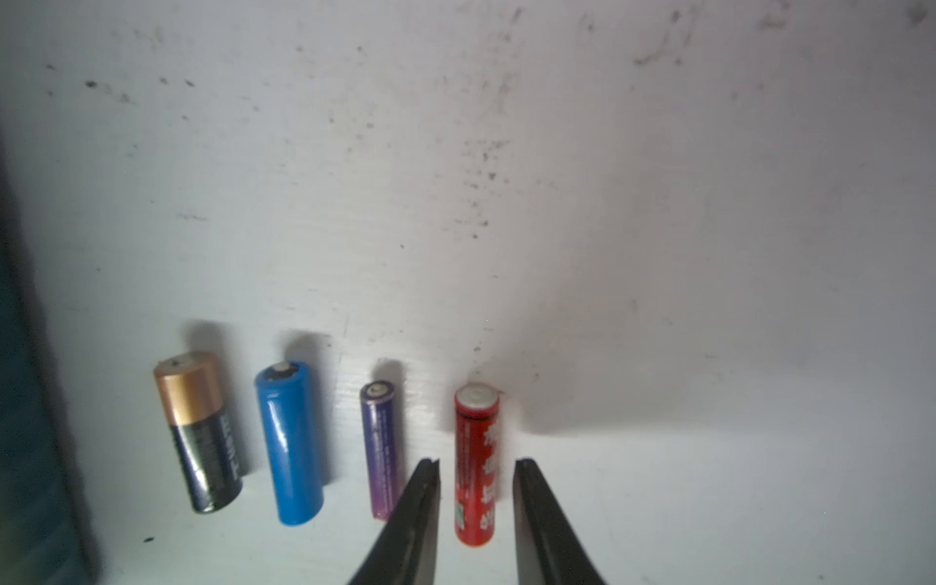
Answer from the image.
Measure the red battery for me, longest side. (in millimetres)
50
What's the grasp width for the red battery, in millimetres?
13
